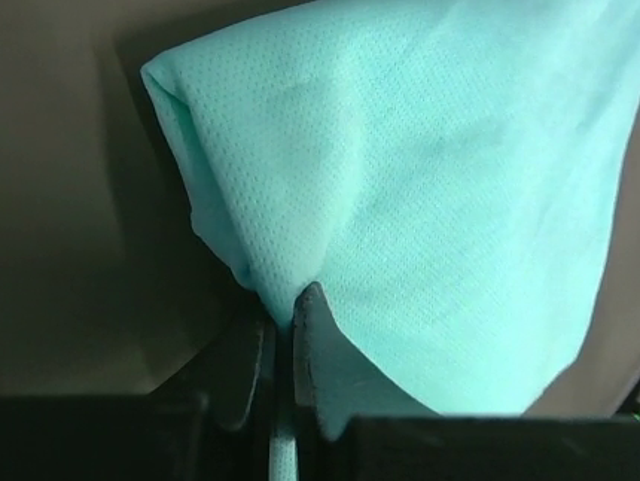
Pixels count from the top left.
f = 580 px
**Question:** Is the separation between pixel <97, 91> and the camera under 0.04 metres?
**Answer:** Nope.

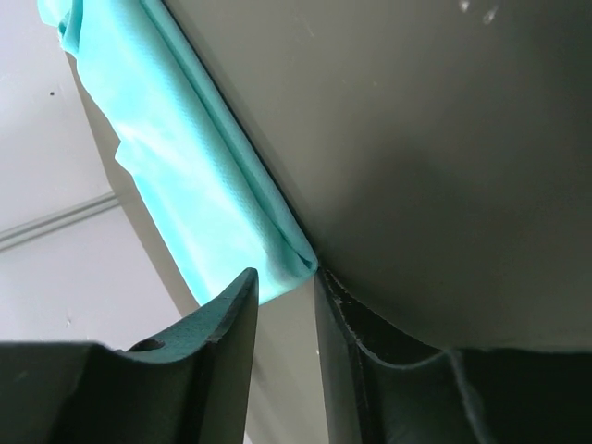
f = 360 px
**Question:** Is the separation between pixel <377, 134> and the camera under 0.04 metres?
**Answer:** Nope.

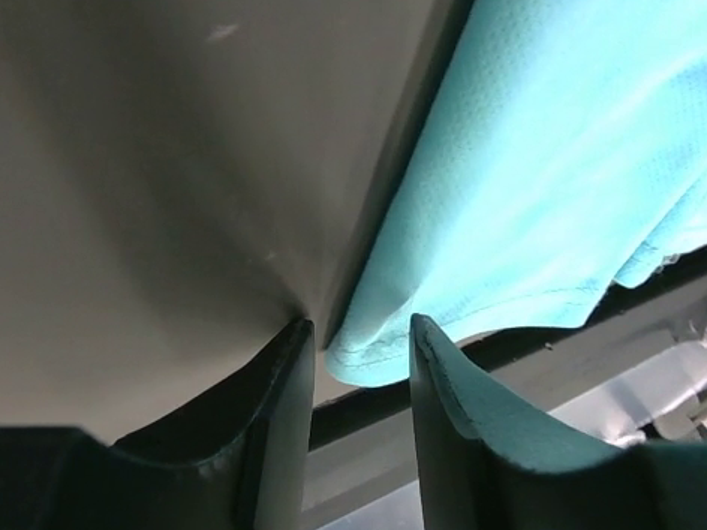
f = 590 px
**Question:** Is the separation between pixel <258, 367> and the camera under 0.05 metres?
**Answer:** Nope.

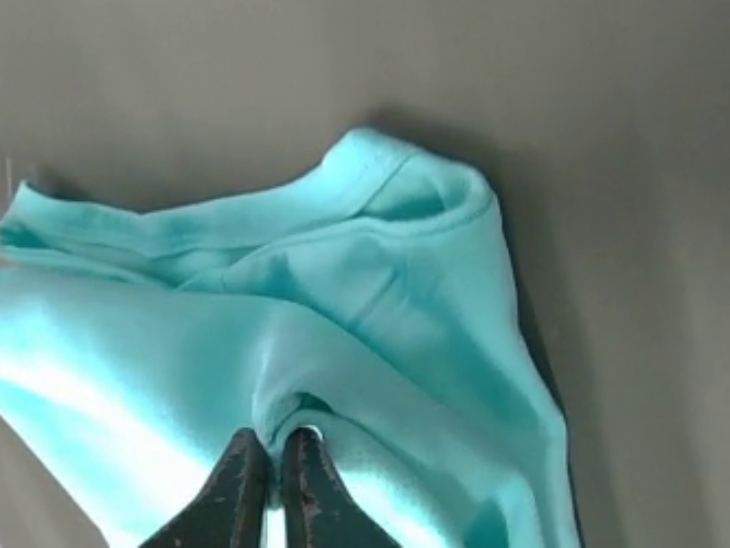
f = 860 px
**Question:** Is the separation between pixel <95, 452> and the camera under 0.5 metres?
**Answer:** Yep.

